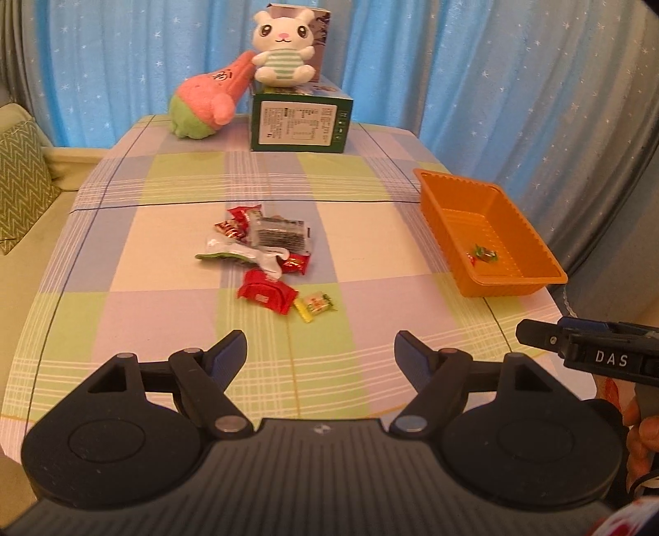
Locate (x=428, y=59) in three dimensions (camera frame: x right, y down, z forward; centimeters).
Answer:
(30.4, -57.0, 69.9)

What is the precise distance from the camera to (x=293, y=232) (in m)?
0.407

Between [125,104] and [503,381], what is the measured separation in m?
1.294

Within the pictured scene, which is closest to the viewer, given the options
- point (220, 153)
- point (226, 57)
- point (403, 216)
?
point (403, 216)

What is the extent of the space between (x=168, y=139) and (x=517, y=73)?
1.050 m

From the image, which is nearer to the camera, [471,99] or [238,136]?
[238,136]

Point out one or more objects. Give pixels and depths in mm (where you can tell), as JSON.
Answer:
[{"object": "green box", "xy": [301, 124], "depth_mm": 588}, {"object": "red packet", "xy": [266, 291], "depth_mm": 340}, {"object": "zigzag cushion", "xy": [21, 182]}, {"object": "orange tray", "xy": [511, 283], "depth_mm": 353}, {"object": "yellow-green candy", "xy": [314, 306], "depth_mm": 351}, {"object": "white plush rabbit", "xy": [283, 49], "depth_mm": 502}]

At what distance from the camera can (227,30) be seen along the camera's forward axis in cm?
72.5

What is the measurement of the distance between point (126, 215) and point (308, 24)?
52.9 centimetres

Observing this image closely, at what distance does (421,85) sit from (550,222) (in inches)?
30.67

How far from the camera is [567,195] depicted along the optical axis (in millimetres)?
900

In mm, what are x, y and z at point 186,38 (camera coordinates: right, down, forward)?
(-411, -681, 694)

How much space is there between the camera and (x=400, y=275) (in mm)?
426

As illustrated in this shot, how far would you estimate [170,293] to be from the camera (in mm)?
339

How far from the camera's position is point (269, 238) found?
1.276 ft

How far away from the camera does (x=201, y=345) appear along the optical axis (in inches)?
11.87

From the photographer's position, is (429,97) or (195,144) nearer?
(195,144)

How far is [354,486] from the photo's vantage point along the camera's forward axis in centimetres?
4.3
